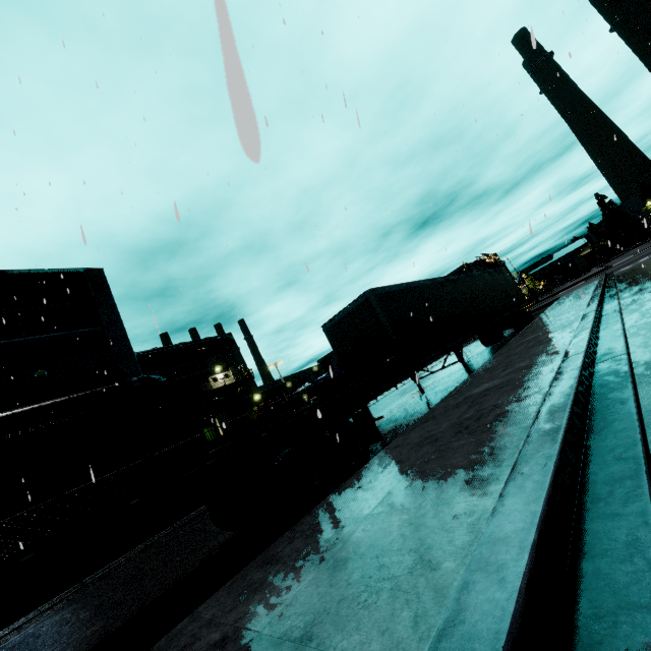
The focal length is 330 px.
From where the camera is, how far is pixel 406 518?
257 cm

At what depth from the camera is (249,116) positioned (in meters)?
0.32

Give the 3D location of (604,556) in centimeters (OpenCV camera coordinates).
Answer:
(137, 114, 160)

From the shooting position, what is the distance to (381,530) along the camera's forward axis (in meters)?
2.58

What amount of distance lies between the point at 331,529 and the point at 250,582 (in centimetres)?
82

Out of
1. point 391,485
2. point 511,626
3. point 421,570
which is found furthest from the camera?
point 391,485

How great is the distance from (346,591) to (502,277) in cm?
2137

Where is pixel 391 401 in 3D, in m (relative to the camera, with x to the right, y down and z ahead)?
(3.30, 3.81, 16.36)

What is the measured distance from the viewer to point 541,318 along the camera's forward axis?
1422cm

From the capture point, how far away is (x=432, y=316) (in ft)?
39.3

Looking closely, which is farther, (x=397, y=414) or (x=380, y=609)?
(x=397, y=414)

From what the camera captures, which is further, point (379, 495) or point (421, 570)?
point (379, 495)

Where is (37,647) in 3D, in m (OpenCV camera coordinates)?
(-4.96, 5.53, 5.59)

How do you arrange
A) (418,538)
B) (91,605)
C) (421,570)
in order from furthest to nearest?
(91,605), (418,538), (421,570)

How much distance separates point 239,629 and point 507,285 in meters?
21.4

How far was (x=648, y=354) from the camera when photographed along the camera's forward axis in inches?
167

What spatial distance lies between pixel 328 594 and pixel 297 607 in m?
0.23

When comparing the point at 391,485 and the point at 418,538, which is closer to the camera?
the point at 418,538

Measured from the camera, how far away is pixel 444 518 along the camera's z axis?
7.50 ft

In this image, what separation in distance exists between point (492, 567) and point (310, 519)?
2.56m

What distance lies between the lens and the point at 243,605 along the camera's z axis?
2.52 m

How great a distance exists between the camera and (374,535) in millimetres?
2555

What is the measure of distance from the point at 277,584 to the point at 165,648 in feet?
3.08
